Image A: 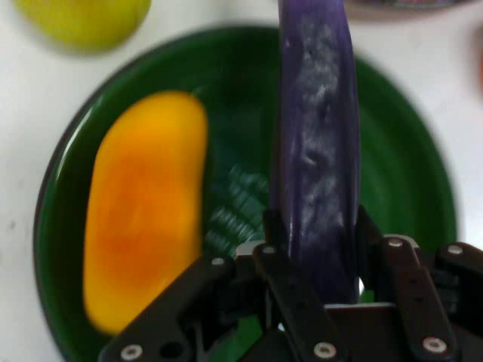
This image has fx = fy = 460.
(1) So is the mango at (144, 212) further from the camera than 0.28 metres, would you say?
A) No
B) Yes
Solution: A
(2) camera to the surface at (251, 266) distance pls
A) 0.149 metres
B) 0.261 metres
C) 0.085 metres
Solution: A
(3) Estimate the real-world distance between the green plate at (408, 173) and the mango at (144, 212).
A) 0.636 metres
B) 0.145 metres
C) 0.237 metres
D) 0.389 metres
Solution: B
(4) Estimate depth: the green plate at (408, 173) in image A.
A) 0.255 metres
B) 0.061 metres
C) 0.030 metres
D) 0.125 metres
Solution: A
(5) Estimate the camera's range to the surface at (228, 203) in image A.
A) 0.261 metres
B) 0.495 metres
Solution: A
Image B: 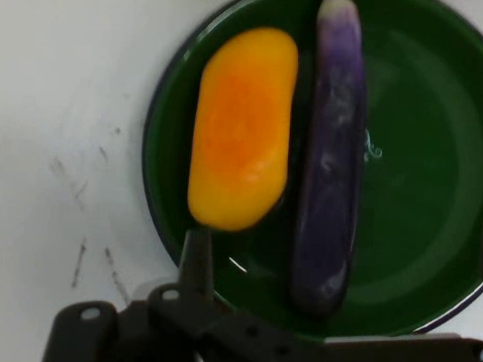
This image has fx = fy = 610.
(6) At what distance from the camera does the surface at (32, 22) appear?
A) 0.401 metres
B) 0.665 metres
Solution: A
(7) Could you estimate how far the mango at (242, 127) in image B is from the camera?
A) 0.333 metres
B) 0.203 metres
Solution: A
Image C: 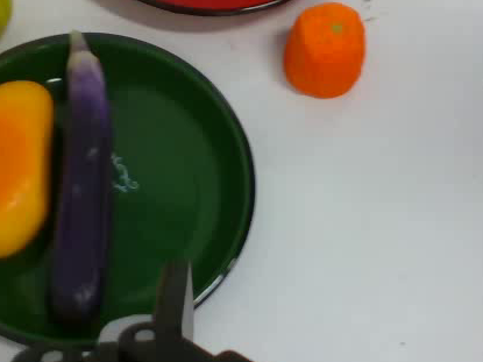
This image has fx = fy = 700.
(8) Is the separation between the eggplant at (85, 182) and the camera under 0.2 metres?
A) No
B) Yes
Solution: A
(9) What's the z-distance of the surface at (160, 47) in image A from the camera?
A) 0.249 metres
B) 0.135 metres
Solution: A
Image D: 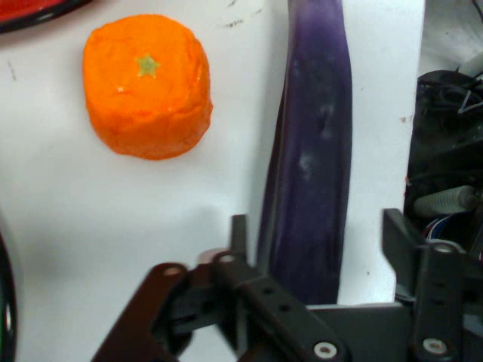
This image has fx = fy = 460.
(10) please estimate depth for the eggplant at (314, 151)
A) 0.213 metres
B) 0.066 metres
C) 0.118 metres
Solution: A
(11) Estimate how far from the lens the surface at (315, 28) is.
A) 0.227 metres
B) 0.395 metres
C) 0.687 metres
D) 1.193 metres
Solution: A
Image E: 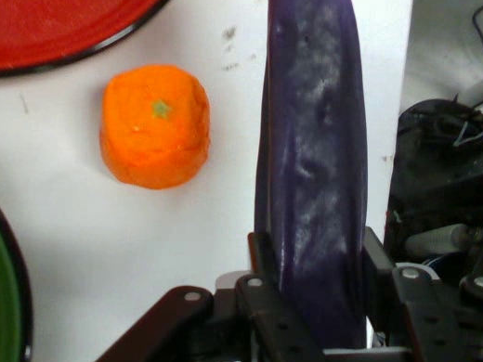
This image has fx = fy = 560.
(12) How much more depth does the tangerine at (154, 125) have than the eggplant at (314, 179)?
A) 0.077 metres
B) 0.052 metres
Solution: A
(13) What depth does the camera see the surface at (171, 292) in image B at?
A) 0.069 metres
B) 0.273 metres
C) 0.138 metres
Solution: C
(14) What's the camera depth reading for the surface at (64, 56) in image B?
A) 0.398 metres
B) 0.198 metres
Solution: A
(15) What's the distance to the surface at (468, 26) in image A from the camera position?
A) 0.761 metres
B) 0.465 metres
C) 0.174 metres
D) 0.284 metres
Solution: D
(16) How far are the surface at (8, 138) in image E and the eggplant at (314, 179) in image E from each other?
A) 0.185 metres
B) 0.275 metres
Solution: A
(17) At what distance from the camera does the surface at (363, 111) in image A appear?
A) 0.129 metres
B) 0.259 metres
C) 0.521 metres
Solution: B
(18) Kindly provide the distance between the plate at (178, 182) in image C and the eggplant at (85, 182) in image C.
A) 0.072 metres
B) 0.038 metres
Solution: A
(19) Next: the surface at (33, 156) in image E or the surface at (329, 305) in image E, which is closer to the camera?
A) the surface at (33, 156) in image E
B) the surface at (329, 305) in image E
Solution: B
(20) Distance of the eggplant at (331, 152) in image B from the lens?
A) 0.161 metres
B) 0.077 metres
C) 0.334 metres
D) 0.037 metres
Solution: C
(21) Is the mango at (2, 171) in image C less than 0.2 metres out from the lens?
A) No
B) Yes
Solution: A
